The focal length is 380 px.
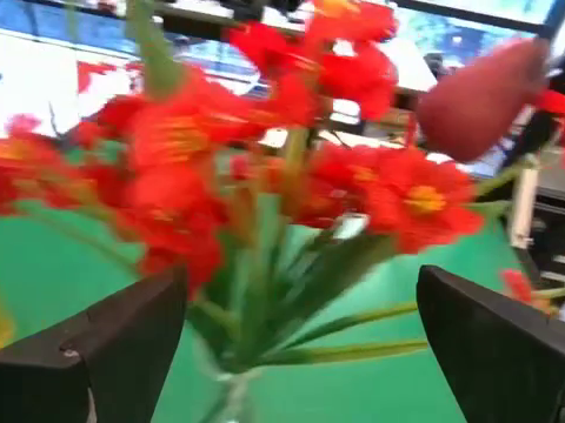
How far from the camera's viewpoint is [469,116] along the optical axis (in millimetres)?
120

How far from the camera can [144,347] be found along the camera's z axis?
7.7 centimetres

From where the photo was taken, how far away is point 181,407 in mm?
327

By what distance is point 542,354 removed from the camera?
0.209 feet

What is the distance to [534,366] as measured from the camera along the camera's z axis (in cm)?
6.5

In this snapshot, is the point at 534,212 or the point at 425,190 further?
the point at 534,212

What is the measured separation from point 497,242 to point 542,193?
228 mm

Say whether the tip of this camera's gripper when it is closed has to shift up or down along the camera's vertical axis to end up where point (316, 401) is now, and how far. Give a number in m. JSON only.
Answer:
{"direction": "down", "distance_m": 0.158}

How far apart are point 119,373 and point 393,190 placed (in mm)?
84

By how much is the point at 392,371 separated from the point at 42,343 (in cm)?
39.6

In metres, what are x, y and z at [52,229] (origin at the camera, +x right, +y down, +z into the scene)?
(-0.293, 0.023, 0.472)

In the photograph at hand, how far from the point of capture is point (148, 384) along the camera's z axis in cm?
8.0

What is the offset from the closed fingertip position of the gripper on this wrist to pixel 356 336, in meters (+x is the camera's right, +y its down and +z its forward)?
(0.075, 0.119, 0.314)

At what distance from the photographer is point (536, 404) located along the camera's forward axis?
2.58 inches

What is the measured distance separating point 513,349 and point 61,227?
524 mm

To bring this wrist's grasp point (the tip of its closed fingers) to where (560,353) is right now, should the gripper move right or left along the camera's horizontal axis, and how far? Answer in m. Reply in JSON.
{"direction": "right", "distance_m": 0.037}

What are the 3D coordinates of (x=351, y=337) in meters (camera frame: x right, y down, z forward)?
(0.076, 0.140, 0.421)

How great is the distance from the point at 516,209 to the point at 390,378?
0.420 m

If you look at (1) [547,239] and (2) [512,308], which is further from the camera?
(1) [547,239]

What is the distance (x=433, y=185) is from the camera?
11.3cm

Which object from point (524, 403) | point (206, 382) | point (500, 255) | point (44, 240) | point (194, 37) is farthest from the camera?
point (194, 37)

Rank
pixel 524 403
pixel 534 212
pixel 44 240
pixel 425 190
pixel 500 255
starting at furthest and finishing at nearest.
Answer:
1. pixel 534 212
2. pixel 500 255
3. pixel 44 240
4. pixel 425 190
5. pixel 524 403

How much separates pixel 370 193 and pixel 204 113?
0.053 meters

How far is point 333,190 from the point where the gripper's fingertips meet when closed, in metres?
0.029

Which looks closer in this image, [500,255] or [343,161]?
[343,161]

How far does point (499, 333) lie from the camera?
0.074 m

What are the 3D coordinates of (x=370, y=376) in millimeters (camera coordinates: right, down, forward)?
(89, 168, 387)
